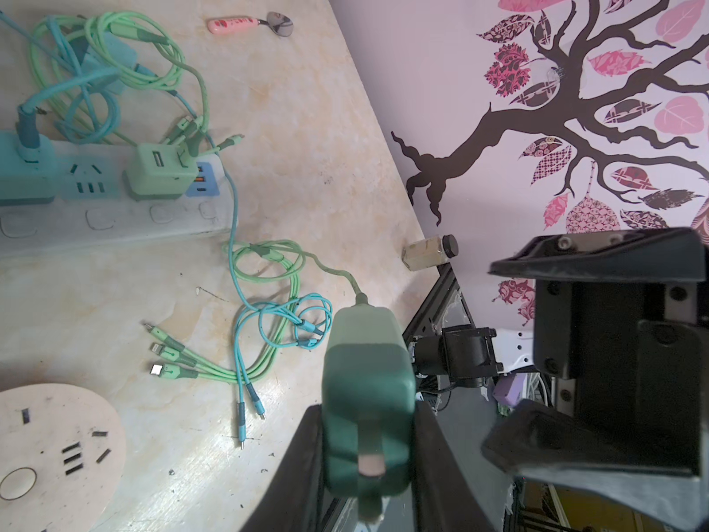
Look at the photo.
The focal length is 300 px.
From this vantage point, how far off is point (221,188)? Roughly 31.5 centimeters.
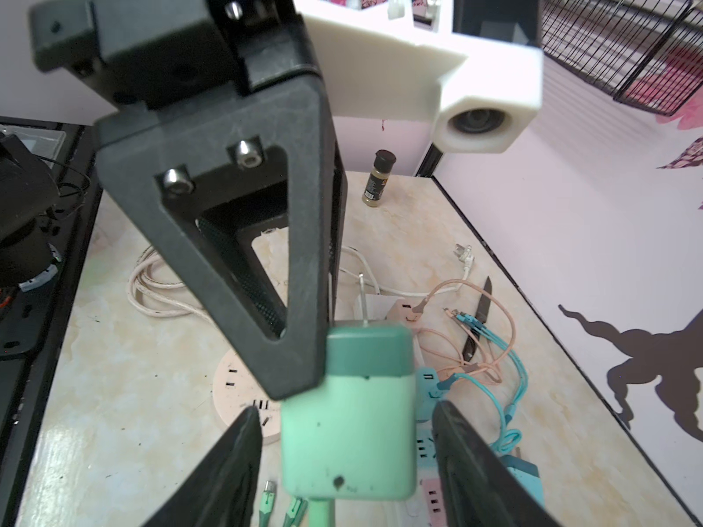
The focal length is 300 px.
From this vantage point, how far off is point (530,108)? Roughly 9.7 centimeters.
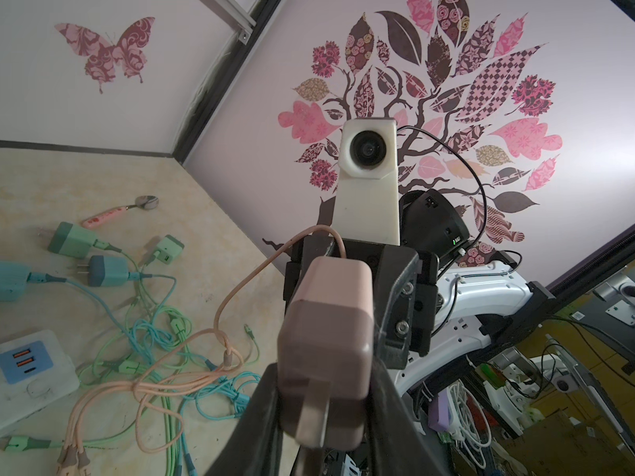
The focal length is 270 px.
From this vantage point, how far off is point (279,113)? Roughly 80.1 centimeters.
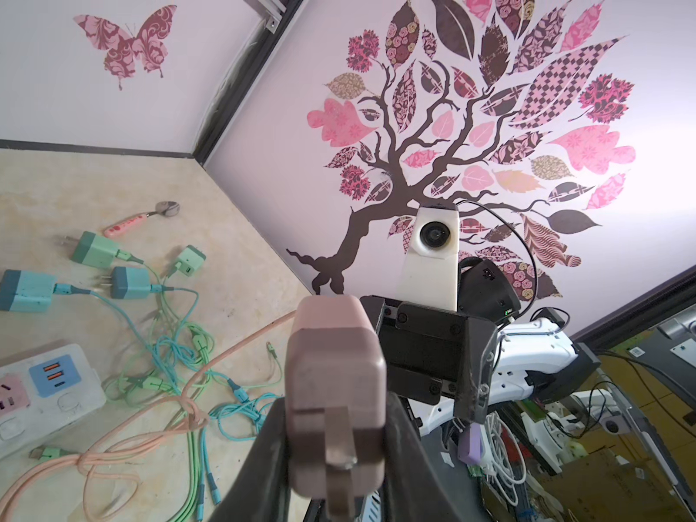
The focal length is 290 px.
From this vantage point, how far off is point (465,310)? Roughly 30.4 centimeters.
